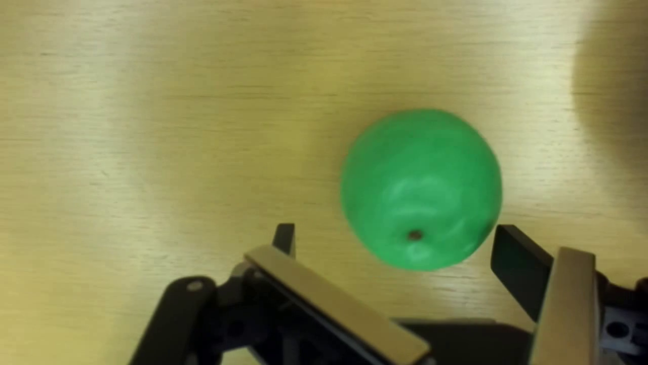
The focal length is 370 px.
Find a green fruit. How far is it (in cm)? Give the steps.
Pixel: (421, 179)
Opposite edges: (341, 189), (501, 189)
Span in pixels = 501 - 341 = 160 px
True span ≈ 7.4 cm
Distance from the camera = focal length × true span / span in pixels = 370 × 7.4 / 160 = 17.1 cm
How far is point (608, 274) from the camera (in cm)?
23.6
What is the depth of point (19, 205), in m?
0.270
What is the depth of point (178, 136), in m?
0.243
